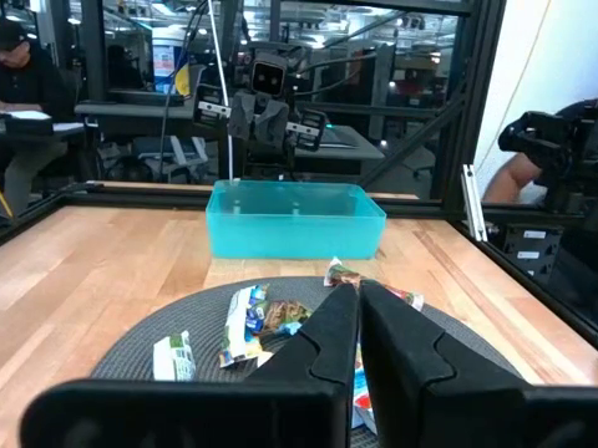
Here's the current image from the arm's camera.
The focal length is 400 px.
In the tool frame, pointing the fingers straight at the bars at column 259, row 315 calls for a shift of 2 inches left and 6 inches down.
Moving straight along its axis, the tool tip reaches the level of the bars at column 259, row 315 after 9 inches.
